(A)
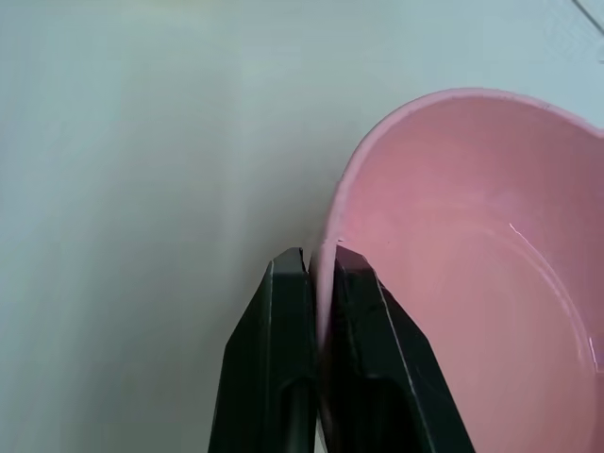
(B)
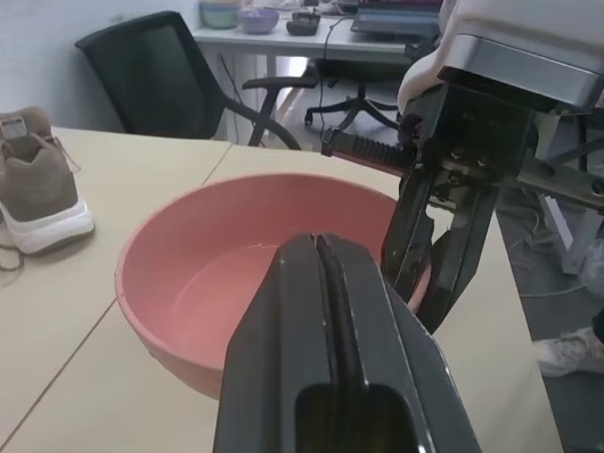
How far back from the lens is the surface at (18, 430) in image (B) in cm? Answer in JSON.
{"value_cm": 30.7}

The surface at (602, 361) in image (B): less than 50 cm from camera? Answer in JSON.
{"value": false}

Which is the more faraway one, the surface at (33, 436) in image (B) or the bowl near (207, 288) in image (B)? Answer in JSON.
{"value": "surface at (33, 436) in image (B)"}

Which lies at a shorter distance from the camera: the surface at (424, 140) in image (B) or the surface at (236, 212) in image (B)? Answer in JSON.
{"value": "surface at (424, 140) in image (B)"}

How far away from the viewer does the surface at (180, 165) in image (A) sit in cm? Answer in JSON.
{"value_cm": 16.2}

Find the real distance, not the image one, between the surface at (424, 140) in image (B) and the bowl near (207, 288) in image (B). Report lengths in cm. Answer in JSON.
{"value_cm": 13.3}

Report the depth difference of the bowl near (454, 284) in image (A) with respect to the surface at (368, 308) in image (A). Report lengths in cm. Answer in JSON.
{"value_cm": 6.9}

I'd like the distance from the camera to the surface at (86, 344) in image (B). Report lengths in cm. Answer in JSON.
{"value_cm": 37.0}

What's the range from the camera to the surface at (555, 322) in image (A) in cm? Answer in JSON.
{"value_cm": 14.4}

